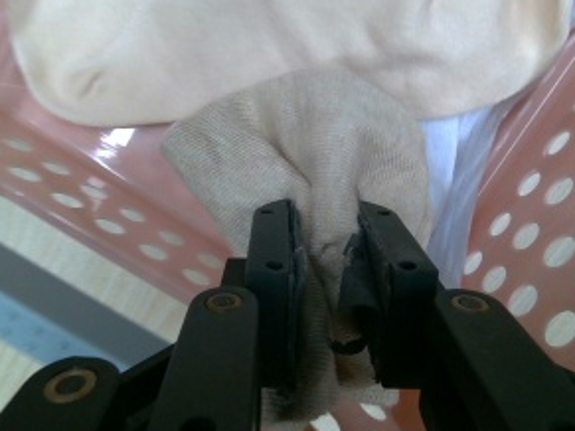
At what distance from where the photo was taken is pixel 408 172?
0.11 meters

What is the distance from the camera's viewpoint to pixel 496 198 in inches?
5.71

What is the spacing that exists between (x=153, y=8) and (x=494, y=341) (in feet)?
0.47

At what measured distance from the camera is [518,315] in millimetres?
109

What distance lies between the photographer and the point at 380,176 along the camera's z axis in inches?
4.26

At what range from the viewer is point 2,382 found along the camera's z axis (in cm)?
18.6

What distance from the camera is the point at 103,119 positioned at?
0.16m

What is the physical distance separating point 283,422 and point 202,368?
0.04 meters

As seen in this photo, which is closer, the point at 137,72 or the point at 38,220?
the point at 137,72

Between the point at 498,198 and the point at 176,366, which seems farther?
the point at 498,198

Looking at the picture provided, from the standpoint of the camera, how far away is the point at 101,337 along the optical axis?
8.9 centimetres

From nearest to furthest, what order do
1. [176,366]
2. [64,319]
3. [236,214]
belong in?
1. [176,366]
2. [64,319]
3. [236,214]

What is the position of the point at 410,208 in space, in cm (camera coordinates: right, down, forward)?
(3.2, -0.2, 11.1)

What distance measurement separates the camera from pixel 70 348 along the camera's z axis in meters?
0.09

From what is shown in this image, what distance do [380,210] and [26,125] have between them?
136mm

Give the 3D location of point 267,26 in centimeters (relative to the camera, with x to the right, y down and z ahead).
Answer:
(-0.6, -6.0, 13.6)

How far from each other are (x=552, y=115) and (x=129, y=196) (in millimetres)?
147

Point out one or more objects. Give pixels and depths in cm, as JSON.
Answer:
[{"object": "cream-coloured garment", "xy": [261, 38], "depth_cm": 13.8}]
